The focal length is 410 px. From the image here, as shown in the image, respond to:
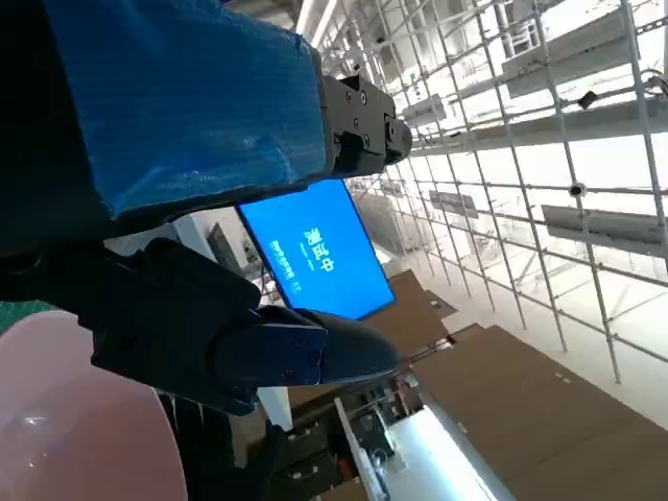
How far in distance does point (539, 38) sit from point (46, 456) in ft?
11.00

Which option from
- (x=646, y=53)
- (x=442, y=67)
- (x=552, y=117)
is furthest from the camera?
(x=442, y=67)

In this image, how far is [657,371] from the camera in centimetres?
279.1

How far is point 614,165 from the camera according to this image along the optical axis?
2.65 m

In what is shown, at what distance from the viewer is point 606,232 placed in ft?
9.38

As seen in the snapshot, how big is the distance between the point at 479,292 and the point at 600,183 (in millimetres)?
2129

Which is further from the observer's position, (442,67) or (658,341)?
(442,67)

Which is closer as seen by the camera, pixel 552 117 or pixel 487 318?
pixel 552 117

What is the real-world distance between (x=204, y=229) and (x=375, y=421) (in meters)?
2.45

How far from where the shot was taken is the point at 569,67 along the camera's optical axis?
2623mm

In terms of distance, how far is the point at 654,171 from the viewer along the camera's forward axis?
232.5cm

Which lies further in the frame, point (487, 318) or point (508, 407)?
point (487, 318)

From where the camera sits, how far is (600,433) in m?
2.28

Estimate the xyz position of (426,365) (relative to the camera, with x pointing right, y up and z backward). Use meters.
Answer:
(0.770, -0.927, -3.362)

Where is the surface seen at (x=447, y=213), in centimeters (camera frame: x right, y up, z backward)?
(138.5, 48.0, -495.3)

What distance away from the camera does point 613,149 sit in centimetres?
262.2

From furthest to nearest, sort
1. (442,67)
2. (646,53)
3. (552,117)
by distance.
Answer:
(442,67)
(552,117)
(646,53)

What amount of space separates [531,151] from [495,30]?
1.01 meters

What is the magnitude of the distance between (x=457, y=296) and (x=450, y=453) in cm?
226.0

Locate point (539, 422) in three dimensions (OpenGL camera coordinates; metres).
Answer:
(1.273, -1.044, -2.503)

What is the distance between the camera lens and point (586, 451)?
2.22 m

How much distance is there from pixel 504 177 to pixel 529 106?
2.630ft

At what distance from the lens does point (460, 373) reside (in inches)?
124.50
